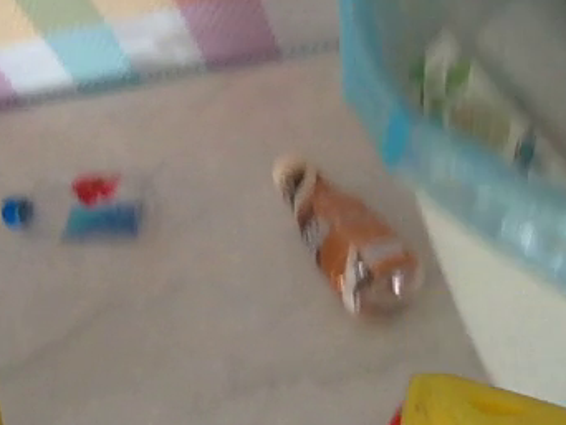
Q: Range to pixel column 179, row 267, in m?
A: 0.575 m from the camera.
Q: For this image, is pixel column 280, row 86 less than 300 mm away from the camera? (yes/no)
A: No
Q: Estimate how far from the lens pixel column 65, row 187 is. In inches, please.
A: I'd say 26.4 in.
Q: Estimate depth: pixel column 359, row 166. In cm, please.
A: Approximately 57.9 cm.
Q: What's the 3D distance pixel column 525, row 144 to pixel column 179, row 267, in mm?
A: I'd say 391 mm.
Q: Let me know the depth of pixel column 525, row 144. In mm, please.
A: I'd estimate 232 mm.
